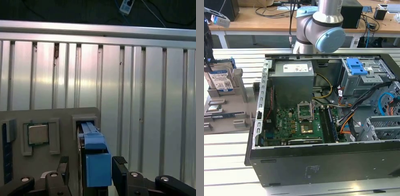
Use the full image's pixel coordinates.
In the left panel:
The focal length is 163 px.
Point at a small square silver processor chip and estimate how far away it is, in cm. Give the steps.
Location: (37, 134)
Edges: (38, 124), (38, 144)
Size in pixels = 144 − 124 = 20 px
Physical size ≈ 3.3 cm
Distance = focal length × physical size ÷ size in pixels = 163 × 3.3 ÷ 20 = 26.9 cm
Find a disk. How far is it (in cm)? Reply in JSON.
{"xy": [95, 163], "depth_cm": 13.1}
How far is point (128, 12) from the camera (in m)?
1.14
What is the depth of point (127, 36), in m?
0.30
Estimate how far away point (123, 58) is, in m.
0.30
